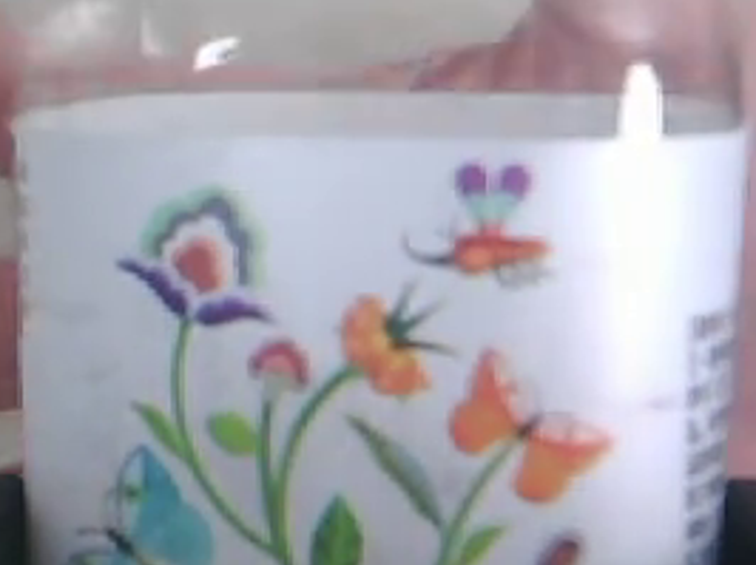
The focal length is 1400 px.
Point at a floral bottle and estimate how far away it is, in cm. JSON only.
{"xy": [385, 134], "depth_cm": 9.4}
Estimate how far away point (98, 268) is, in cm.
9.8
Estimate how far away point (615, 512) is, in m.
0.097
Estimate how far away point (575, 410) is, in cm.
9.6
